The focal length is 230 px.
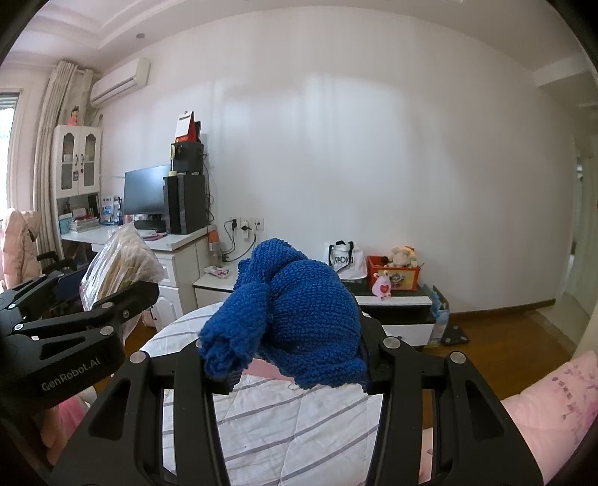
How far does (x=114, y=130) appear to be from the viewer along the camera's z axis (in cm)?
159.2

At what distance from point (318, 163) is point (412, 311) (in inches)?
45.73

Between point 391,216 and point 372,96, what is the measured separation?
2.785ft

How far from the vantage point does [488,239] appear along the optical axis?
4.650ft

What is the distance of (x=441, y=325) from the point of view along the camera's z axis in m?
1.308

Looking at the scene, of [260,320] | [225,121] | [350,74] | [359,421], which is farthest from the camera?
[225,121]

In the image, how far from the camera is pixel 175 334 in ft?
1.562

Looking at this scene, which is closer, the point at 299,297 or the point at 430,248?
the point at 299,297

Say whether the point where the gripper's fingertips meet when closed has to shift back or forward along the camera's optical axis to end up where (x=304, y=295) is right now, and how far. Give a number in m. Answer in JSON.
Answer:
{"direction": "back", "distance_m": 0.049}

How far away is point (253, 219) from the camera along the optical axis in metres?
1.634

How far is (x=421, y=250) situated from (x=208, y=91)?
2.012 m

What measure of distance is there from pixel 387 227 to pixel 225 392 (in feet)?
5.276

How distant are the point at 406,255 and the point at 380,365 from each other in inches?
60.27

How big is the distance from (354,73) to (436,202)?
3.553ft

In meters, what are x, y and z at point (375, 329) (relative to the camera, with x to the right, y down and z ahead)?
(0.032, 0.036, 0.086)

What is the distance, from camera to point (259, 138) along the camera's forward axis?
1476 millimetres

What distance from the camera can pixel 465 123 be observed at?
48.23 inches

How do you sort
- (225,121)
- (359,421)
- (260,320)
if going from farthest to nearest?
(225,121), (359,421), (260,320)

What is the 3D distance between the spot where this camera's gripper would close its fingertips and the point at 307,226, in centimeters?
147.4

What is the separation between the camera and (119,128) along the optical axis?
1580mm

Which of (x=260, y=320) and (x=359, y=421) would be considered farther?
(x=359, y=421)

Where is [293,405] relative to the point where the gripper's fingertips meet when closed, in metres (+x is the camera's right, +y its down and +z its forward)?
(-0.006, 0.240, 0.188)

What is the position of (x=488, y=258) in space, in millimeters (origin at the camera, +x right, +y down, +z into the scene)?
(1631, 150, 1457)

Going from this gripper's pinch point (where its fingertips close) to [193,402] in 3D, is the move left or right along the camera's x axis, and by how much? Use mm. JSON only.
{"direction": "left", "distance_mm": 30}

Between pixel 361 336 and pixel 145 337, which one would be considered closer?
pixel 361 336

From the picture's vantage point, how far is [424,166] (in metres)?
1.373

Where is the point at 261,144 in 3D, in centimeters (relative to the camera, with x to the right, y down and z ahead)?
(-24.0, -66.2, 148.6)
